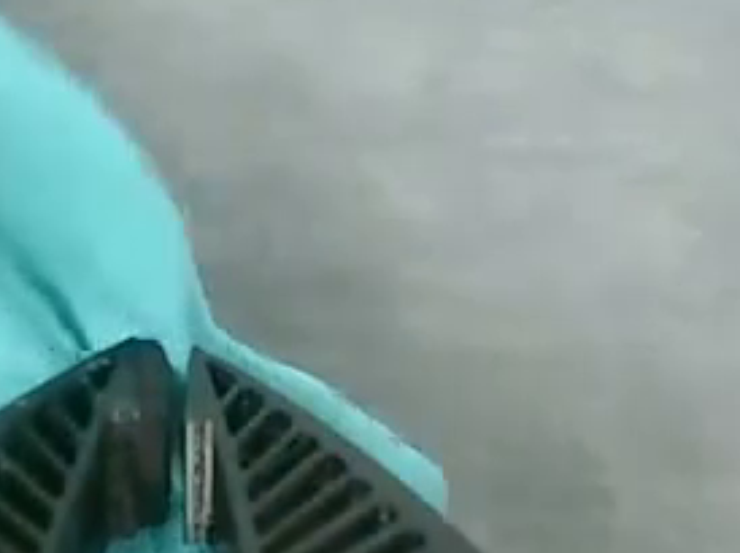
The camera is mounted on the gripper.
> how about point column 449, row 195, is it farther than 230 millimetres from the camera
Yes
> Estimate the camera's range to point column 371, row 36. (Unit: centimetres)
34.2 centimetres
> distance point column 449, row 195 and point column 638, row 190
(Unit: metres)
0.057 metres
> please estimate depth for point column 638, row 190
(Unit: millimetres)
359 millimetres
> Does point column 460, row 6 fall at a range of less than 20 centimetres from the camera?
No
